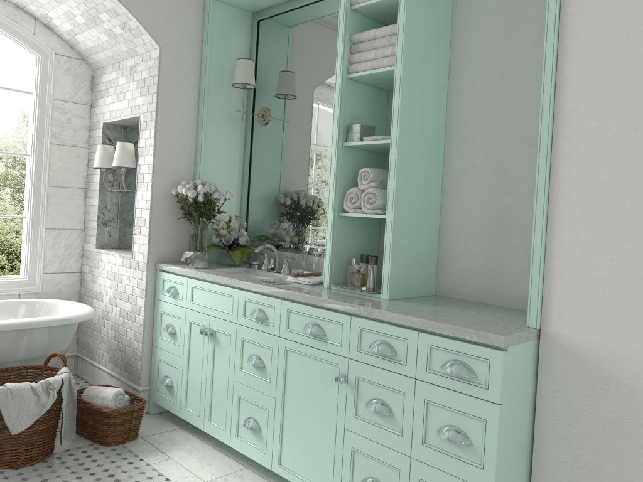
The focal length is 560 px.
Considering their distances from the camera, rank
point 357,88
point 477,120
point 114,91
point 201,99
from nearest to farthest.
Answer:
point 477,120 < point 357,88 < point 201,99 < point 114,91

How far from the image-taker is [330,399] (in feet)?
9.36

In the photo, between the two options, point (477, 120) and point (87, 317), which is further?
point (87, 317)

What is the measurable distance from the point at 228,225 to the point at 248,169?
567 millimetres

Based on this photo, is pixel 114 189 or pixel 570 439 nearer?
pixel 570 439

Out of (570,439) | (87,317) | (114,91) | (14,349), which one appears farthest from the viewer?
(114,91)

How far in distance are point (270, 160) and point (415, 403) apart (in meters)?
2.46

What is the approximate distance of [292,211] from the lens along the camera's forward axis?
420cm

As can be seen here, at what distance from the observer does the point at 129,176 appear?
480cm

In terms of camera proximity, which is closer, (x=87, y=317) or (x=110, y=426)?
(x=110, y=426)

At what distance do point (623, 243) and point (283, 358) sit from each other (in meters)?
1.82

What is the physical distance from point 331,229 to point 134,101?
6.98ft

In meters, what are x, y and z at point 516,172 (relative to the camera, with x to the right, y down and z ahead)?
(1.03, -0.24, 2.94)

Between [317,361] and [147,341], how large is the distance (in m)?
1.79

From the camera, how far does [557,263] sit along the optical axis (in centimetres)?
235

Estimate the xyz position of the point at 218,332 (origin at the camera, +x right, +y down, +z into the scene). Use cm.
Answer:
(-67, 74, 359)

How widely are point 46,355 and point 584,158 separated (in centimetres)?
361

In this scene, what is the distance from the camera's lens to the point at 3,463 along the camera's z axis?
3207 millimetres

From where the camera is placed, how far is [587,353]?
2.25m

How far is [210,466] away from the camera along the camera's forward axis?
3.39 m

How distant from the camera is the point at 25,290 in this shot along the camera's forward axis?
4.67m

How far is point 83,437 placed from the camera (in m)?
3.69

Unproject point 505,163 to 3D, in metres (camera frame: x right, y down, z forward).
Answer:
(0.99, -0.29, 2.99)
